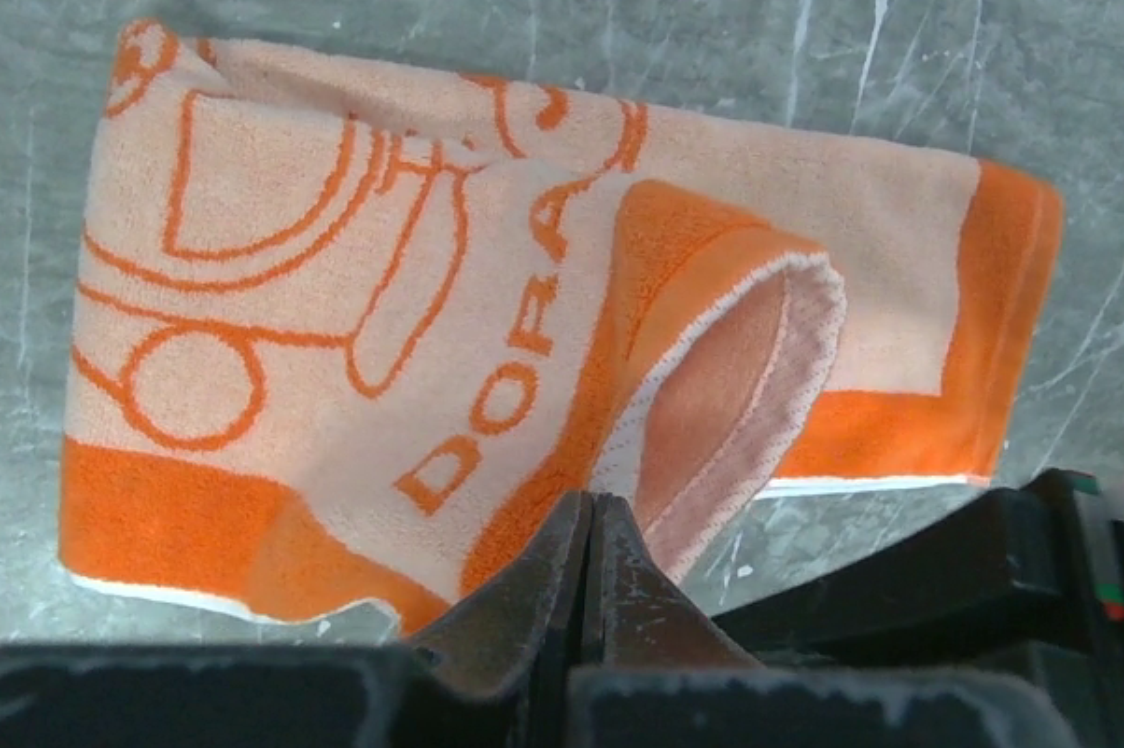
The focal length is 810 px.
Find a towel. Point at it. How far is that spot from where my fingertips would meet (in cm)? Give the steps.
Where the fingertips would meet: pixel (597, 504), depth ≈ 14.9 cm
Towel: pixel (465, 293), depth ≈ 31.1 cm
Forward = object depth − fingertip depth = 31.1 − 14.9 = 16.2 cm
Right of the fingertips ≈ -5.8 cm
Down from the fingertips ≈ -6.2 cm
Straight-line distance = √(forward² + right² + down²) = √(16.2² + (-5.8)² + (-6.2)²) = 18.3 cm
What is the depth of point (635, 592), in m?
0.094
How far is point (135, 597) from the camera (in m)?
0.317
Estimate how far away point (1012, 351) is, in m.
0.431
